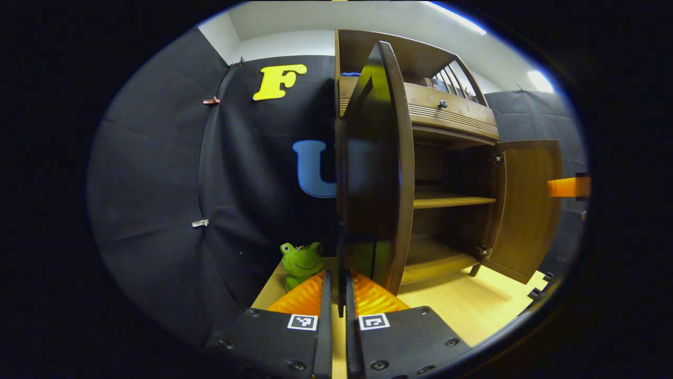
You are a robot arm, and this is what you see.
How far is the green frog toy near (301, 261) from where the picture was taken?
0.483 m
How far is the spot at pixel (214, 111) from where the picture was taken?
0.622 m
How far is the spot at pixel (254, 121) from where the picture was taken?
0.715 m
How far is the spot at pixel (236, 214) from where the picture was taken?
0.747 m
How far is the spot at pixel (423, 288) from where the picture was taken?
0.481 m
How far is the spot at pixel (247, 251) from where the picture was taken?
0.790 m
